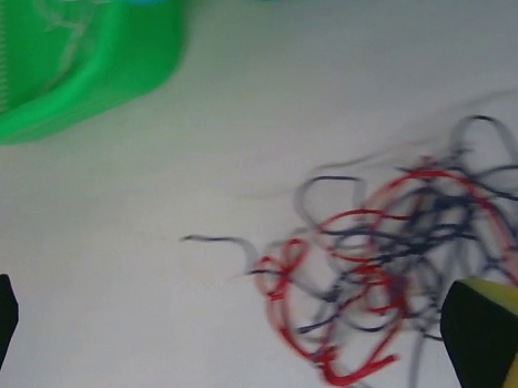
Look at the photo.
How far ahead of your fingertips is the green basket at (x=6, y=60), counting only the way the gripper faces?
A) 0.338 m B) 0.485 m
A) 0.338 m
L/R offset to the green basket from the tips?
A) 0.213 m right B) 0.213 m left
B) 0.213 m left
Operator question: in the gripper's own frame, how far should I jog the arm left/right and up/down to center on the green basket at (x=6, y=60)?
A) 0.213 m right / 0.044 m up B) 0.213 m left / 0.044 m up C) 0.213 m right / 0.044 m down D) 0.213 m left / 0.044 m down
D) 0.213 m left / 0.044 m down
